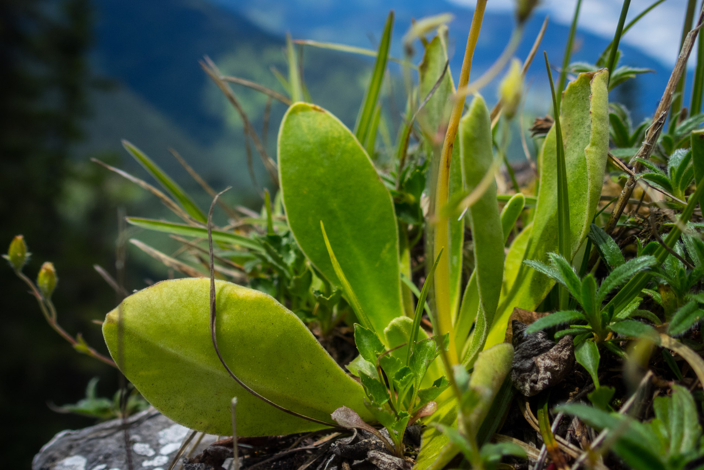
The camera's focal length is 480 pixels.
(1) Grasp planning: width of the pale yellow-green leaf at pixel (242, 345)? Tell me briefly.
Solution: Best guess: 2.1 cm.
